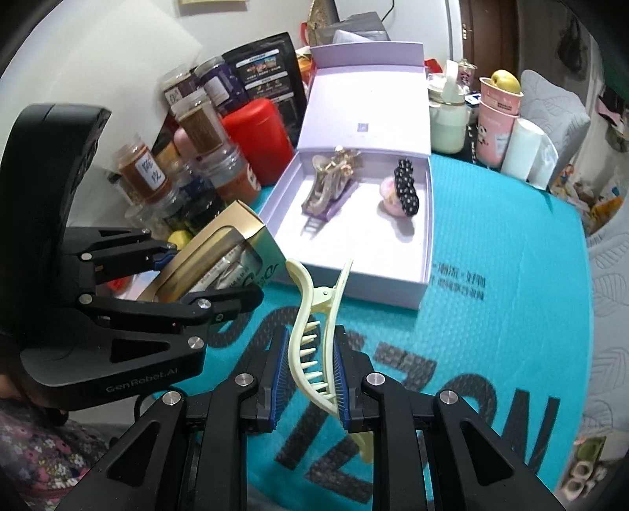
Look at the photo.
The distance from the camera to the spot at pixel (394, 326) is 26 cm.
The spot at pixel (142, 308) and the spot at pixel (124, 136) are 37 cm apart.
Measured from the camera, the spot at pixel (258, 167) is 40 cm away.
